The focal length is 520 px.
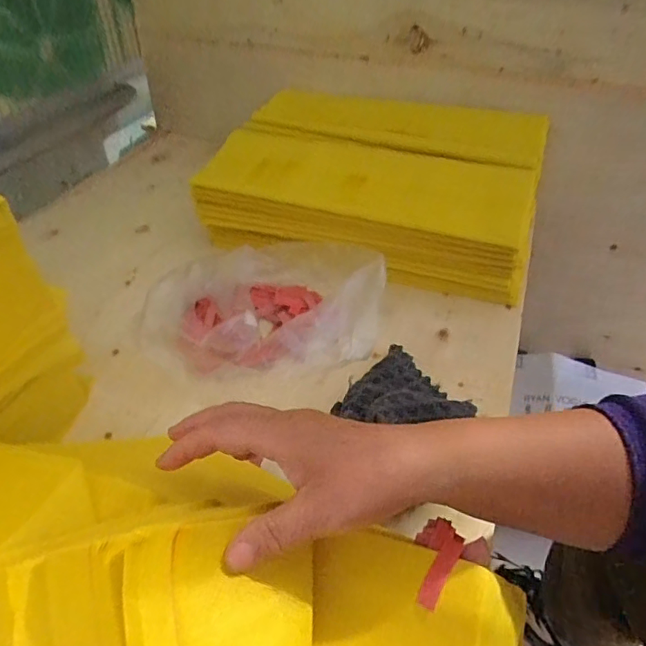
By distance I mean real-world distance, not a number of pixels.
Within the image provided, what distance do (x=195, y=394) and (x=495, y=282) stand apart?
12.78 inches

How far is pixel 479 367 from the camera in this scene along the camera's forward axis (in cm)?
49.5

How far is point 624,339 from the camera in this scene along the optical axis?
83.9 centimetres

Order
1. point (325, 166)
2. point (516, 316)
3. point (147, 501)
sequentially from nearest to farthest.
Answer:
point (147, 501) < point (516, 316) < point (325, 166)

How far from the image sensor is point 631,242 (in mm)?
742

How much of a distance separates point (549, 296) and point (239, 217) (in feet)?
1.723

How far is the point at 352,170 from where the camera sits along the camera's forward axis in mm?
592

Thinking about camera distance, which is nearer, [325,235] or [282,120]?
[325,235]

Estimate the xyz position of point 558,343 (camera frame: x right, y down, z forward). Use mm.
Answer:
(404, 34, 877)

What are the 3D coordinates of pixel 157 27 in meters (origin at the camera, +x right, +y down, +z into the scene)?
(-0.253, -0.454, 0.801)

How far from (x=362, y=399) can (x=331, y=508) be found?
181 mm

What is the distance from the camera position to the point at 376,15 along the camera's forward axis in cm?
69.3

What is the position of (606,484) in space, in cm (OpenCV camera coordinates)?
(15.4, 8.8, 27.6)

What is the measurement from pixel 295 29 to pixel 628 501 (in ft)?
2.353

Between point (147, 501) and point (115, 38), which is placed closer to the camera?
point (147, 501)

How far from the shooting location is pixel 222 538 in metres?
0.253

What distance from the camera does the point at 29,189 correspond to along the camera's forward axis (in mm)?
778

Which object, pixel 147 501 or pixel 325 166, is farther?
pixel 325 166

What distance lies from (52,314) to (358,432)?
264mm

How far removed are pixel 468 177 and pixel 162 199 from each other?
1.355 feet

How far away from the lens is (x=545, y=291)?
0.821 metres

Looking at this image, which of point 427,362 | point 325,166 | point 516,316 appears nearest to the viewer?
point 427,362

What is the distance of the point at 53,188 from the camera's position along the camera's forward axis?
0.809 m
